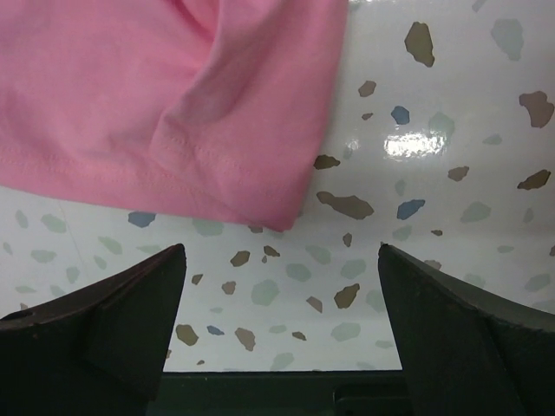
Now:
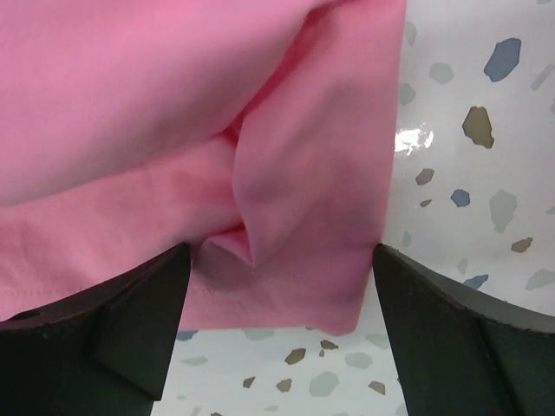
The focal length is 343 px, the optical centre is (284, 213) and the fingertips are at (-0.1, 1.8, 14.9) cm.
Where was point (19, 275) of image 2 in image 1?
[2, 131]
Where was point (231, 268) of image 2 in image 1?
[186, 151]
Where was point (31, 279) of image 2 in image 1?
[10, 138]
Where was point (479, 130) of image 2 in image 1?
[421, 47]
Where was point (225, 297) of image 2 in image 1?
[178, 183]
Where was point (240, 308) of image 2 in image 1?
[192, 196]
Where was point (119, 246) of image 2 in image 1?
[89, 119]
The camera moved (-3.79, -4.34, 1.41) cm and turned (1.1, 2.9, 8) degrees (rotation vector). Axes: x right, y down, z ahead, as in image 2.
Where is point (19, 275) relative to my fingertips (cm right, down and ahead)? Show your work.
Match in image 1: (2, 131)
Lens distortion: small
With the camera's turn undone = (2, 131) rotated by (-1.1, -2.9, -8) degrees = (-36, 177)
Disparity in y = 177 - 275 = -98 px
Pixels from centre = 177 - 213 = -36 px
Depth = (focal length · move down - pixels from centre · move ahead) / disparity = (343 · (-4.34) - (-36) · 1.41) / (-98) = (-1488.62 - (-50.76)) / (-98) = -1437.86 / (-98) = 14.7 cm
Right of the camera ≈ -11.6 cm
Down from the camera ≈ 2.7 cm
Offset = (right, down, depth) - fingertips = (-11.6, 2.7, 14.7) - (-0.1, 1.8, 14.9) = (-11.5, 0.9, -0.2) cm
Between the fingers? no
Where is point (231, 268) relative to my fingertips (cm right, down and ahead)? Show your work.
Match in image 1: (186, 151)
Lens distortion: small
With the camera's turn undone = (186, 151) rotated by (-1.1, -2.9, -8) degrees = (160, 172)
Disparity in y = 172 - 268 = -96 px
Pixels from centre = 172 - 213 = -41 px
Depth = (focal length · move down - pixels from centre · move ahead) / disparity = (343 · (-4.34) - (-41) · 1.41) / (-96) = (-1488.62 - (-57.81)) / (-96) = -1430.81 / (-96) = 14.9 cm
Right of the camera = (x - centre x) · depth / focal length = (231 - 284) · 14.9 / 343 = -2.3 cm
Down from the camera = (y - centre y) · depth / focal length = (268 - 213) · 14.9 / 343 = 2.4 cm
Offset = (right, down, depth) - fingertips = (-2.3, 2.4, 14.9) - (-0.1, 1.8, 14.9) = (-2.2, 0.6, 0.0) cm
Between the fingers? maybe
